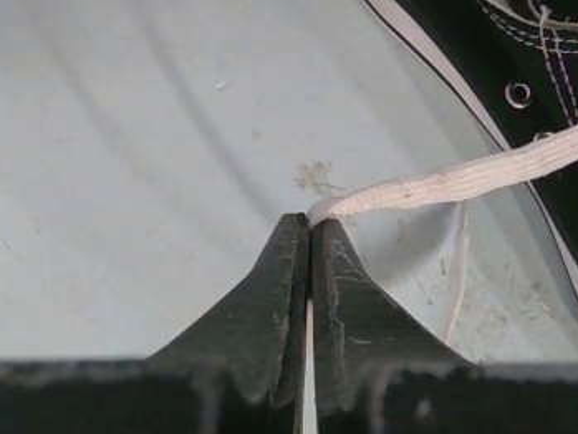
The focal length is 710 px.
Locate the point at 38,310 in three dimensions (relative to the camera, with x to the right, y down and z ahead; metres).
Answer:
(-0.080, 0.030, 0.237)

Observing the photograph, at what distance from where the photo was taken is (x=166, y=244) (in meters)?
0.24

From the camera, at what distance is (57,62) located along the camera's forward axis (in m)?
0.23

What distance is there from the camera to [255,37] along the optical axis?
23.1cm

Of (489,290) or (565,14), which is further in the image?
(489,290)

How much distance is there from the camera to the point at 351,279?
0.11 meters

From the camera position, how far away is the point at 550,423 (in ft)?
0.11

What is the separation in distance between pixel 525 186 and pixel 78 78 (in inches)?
5.97

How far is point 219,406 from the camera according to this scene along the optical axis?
3.7cm

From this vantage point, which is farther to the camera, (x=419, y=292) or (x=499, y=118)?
(x=419, y=292)

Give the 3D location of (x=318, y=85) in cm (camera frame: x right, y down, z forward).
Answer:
(1.0, -4.4, 23.3)

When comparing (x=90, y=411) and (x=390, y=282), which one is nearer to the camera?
(x=90, y=411)

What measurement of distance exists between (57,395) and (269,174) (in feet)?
0.66

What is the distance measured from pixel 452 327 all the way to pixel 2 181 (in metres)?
0.15

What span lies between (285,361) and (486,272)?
0.566 ft

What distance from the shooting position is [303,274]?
0.11 meters

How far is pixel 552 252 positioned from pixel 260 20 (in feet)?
0.41

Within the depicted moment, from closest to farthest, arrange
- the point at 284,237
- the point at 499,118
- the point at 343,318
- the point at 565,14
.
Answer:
the point at 343,318
the point at 284,237
the point at 565,14
the point at 499,118

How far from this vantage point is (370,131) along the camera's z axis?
23.4 centimetres

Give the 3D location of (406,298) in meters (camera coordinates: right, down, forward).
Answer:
(0.039, 0.027, 0.239)

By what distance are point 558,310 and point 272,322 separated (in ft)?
0.58

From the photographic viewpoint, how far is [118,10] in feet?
0.75

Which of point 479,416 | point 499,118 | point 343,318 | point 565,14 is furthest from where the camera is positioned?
point 499,118
